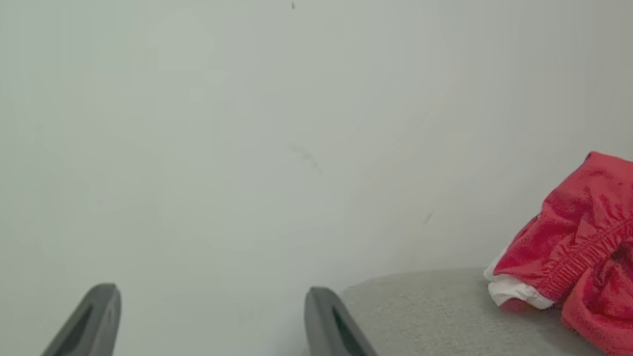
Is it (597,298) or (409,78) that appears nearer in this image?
(597,298)

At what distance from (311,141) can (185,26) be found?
0.190 meters

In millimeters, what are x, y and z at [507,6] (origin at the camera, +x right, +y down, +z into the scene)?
(196, -178, 584)

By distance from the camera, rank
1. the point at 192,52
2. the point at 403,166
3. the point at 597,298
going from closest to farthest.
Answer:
the point at 597,298, the point at 192,52, the point at 403,166

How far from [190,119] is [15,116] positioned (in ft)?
0.678

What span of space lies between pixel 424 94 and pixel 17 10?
45.9cm

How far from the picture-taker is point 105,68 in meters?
0.525

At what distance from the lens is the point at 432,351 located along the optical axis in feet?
1.209

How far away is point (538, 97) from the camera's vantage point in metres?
0.618

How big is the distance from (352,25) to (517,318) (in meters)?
0.343

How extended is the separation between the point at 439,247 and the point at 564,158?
175mm

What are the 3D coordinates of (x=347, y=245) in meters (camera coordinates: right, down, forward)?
(0.040, 0.088, 0.634)

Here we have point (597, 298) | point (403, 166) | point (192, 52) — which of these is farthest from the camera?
point (403, 166)

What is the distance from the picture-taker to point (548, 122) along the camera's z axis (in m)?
0.629

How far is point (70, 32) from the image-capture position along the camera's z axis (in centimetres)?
50.9

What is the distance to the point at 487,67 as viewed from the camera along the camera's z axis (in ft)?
1.964

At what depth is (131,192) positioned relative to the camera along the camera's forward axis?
22.24 inches

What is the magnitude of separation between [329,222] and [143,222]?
23.9 centimetres

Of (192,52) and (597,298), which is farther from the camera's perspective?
(192,52)

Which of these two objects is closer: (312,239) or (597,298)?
(597,298)

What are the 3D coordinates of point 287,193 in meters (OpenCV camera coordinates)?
(-0.038, 0.018, 0.600)

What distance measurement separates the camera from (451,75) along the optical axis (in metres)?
0.595

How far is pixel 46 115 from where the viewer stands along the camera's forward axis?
20.66 inches
